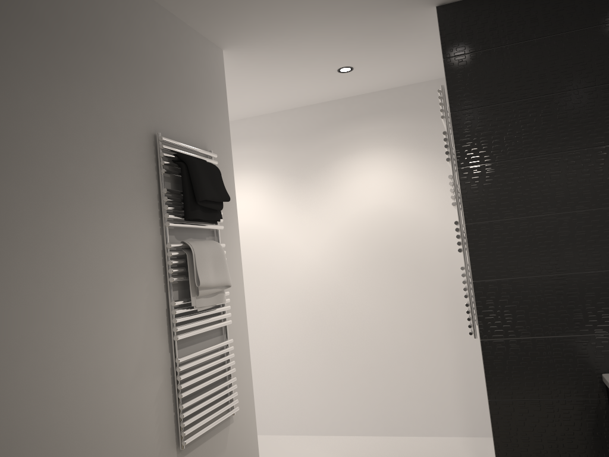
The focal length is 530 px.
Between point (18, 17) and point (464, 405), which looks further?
point (464, 405)

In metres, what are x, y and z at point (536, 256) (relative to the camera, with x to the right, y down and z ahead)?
(1.09, 0.21, 2.46)

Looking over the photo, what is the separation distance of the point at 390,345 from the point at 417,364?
230 mm

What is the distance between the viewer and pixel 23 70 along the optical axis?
1.61 meters

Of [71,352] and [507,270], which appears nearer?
[71,352]

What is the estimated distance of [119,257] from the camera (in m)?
1.92

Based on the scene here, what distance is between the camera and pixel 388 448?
3.57 m

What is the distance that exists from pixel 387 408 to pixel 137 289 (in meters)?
2.49

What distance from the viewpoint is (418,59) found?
3.41m

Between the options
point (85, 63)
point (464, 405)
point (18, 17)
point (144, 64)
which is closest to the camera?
point (18, 17)

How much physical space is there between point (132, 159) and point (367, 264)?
7.46ft

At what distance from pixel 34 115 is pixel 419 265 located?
2.83 metres

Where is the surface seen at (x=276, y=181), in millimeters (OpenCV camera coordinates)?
(-226, -240, 4221)

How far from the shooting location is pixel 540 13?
2523 millimetres

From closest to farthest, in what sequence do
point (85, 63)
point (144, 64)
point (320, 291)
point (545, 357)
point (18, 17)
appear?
point (18, 17) → point (85, 63) → point (144, 64) → point (545, 357) → point (320, 291)

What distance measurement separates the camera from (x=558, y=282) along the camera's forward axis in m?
2.43

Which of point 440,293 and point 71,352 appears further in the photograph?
point 440,293

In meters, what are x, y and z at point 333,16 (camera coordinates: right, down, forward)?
(0.15, -0.99, 2.69)

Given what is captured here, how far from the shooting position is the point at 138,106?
2.15 m

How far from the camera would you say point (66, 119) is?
1.76 m

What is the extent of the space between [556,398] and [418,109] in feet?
7.22

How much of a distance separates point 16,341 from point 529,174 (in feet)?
7.22

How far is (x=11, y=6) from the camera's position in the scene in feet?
5.26
